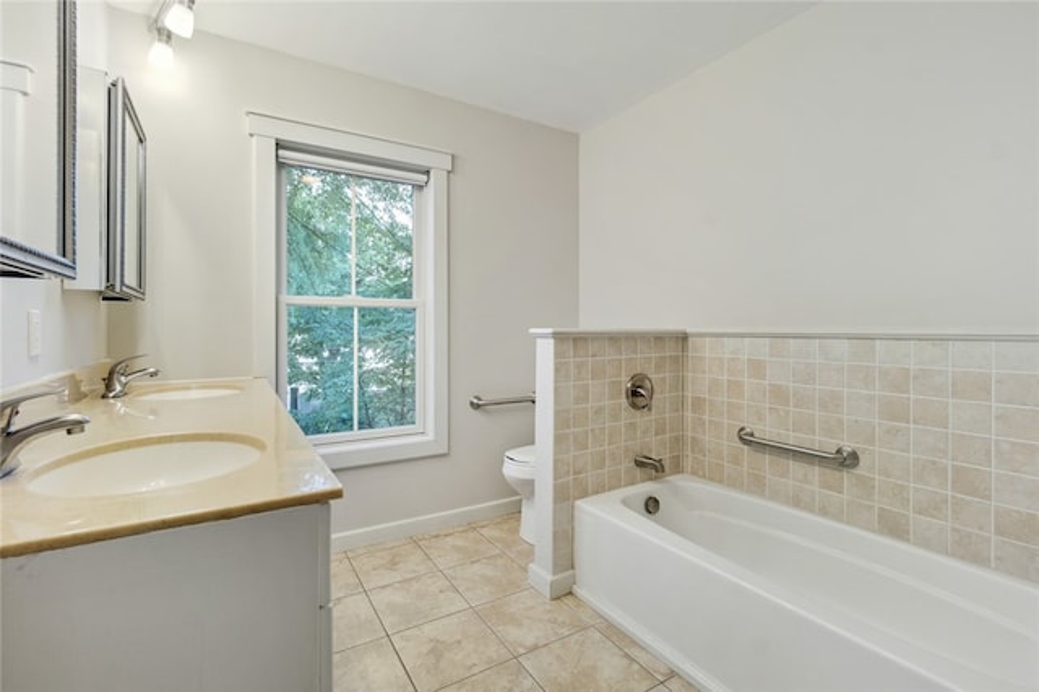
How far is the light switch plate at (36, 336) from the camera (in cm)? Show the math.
Edges: (35, 309), (35, 358)
Actual span ~ 12.1 cm
Apparent span = 358 - 309 = 49 px
Focal length ~ 470 px
Distance from the camera = focal length * actual span / apparent span = 470 * 12.1 / 49 = 116.1 cm
